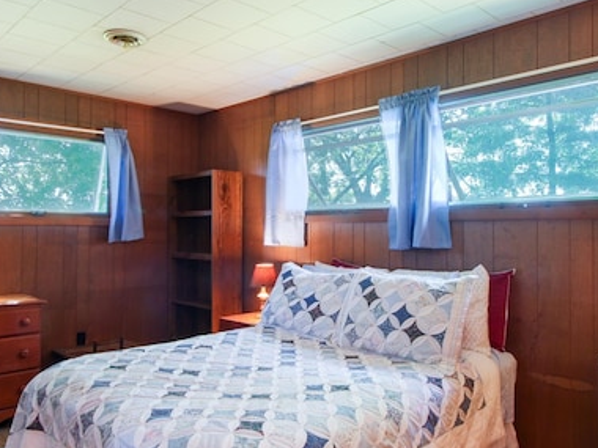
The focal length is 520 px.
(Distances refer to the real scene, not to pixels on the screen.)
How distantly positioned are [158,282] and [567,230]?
320cm

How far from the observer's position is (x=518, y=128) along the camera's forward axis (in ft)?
9.37

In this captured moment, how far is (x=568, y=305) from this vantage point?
8.44ft

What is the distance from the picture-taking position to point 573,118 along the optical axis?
8.78ft

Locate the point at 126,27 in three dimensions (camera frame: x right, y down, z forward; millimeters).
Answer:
(-929, -1053, 2847)

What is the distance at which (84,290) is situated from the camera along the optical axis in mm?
4029

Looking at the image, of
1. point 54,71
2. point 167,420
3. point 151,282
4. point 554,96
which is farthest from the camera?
point 151,282

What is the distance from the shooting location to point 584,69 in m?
2.58

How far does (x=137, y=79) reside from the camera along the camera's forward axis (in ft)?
12.3

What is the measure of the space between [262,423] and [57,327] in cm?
292

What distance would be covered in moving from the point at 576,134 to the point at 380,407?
1.76 m

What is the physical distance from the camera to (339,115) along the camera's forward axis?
3635 mm

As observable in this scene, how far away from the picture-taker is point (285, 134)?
391cm

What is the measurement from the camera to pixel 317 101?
150 inches

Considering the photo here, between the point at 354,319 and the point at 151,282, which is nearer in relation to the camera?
the point at 354,319

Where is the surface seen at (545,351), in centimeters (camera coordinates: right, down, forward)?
(122, 64, 263)

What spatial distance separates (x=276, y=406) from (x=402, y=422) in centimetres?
45

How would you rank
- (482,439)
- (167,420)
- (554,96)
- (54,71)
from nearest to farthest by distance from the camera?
(167,420)
(482,439)
(554,96)
(54,71)

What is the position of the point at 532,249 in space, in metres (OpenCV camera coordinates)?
(1.18, 0.13, 2.71)

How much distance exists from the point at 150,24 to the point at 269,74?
1.04m

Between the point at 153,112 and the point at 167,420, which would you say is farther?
the point at 153,112

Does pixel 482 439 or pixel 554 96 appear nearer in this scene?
pixel 482 439

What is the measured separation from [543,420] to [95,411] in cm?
214
